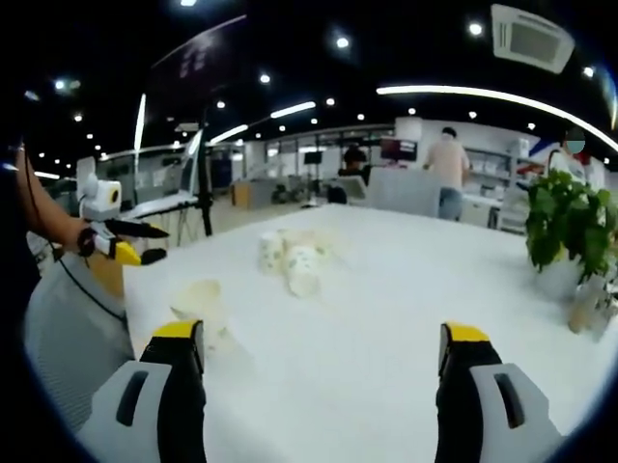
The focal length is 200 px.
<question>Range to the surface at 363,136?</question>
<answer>Looks like 5348 mm.</answer>
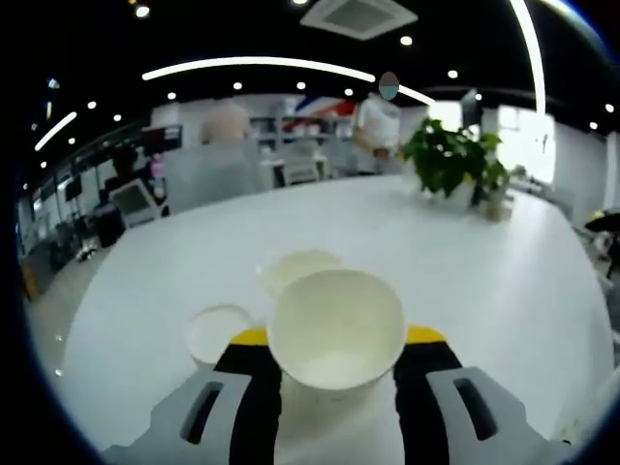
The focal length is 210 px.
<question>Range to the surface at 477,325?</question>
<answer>Looks like 194 mm.</answer>
